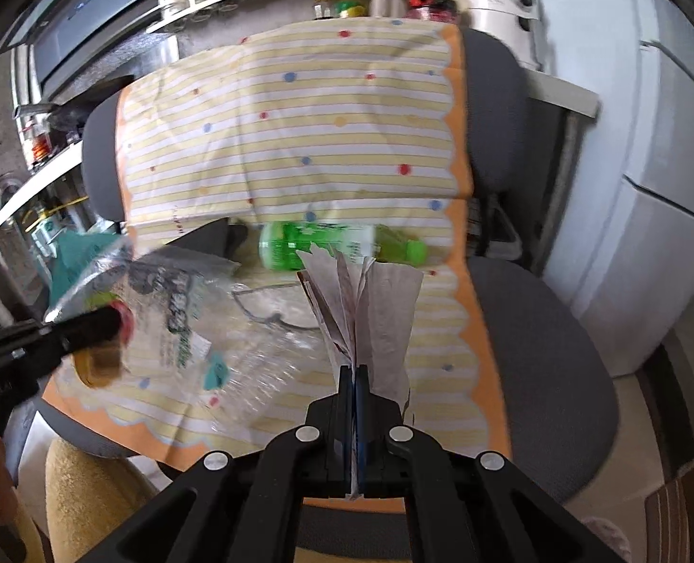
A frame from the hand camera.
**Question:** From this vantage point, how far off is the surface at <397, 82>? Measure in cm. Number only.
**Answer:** 30.7

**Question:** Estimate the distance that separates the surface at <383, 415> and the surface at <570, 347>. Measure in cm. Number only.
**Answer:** 28.2

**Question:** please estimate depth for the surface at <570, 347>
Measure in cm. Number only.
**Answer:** 24.5

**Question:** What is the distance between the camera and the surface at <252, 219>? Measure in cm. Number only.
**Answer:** 41.1

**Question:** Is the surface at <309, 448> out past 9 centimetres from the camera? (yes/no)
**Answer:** no

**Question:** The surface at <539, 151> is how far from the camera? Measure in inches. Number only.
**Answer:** 19.4

